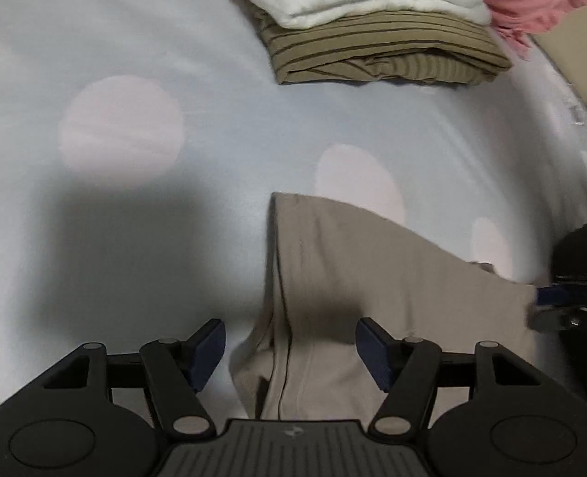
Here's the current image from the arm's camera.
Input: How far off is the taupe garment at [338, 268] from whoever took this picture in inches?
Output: 7.0
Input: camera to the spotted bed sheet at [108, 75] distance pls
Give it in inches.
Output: 6.3
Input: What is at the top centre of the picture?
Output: It is a small stack of folded cloth items, with a white one on top of a brownish one.
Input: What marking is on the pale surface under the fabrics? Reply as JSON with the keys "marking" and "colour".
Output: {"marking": "round spots", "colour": "pale pinkish white"}
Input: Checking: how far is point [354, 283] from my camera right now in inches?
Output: 7.1
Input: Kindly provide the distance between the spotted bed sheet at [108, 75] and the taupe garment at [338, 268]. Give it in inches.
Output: 6.7
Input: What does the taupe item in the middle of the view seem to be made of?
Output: Soft woven or knitted fabric
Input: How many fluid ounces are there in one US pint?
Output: 16 fluid ounces
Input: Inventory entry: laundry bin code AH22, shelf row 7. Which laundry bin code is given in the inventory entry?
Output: The laundry bin code is AH22.
